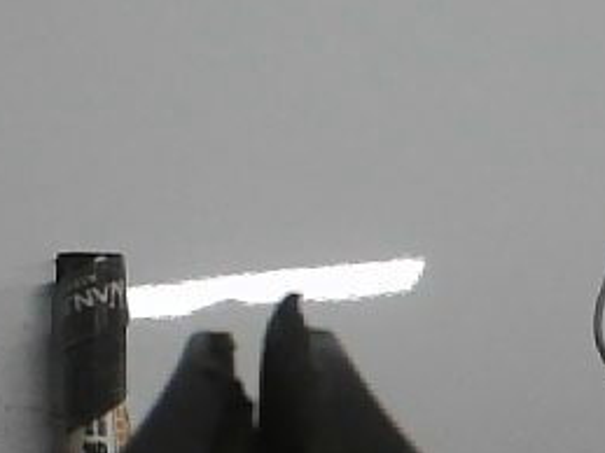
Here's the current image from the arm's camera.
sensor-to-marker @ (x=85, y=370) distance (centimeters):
32.5
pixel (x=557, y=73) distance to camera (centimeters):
40.4
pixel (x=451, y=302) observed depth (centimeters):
38.4
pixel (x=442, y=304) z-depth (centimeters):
38.3
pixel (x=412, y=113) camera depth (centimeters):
38.8
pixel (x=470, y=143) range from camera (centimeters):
39.3
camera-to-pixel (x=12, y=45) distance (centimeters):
35.5
